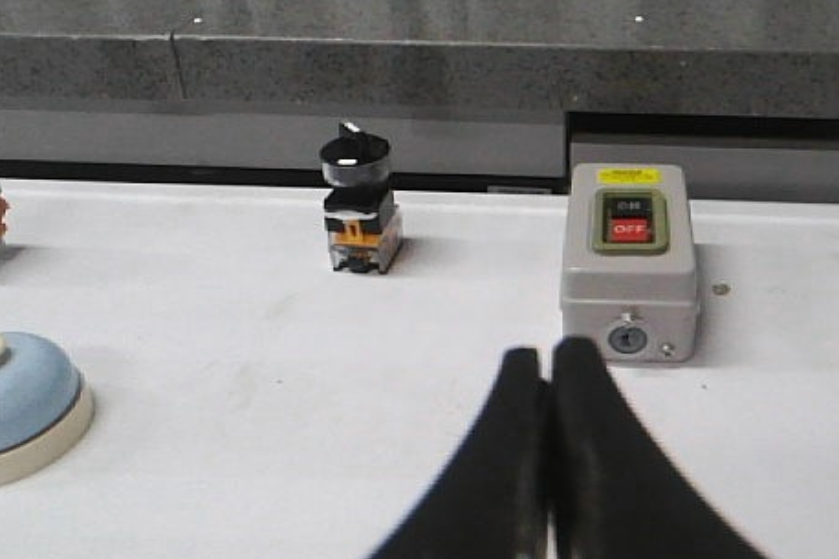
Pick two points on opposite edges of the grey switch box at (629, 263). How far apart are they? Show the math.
Physical size ≈ 5.6 cm
Opposite edges: (563, 263), (695, 263)
Size in pixels = 695 - 563 = 132 px
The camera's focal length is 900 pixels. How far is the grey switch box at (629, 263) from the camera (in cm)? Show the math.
Distance = focal length · physical size / size in pixels = 900 · 5.6 / 132 = 38.2 cm
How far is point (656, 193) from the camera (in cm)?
42.6
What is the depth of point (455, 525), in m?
0.073
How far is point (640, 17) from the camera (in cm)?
53.3
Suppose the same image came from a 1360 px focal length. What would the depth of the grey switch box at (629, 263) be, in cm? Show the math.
Distance = focal length · physical size / size in pixels = 1360 · 5.6 / 132 = 57.7 cm
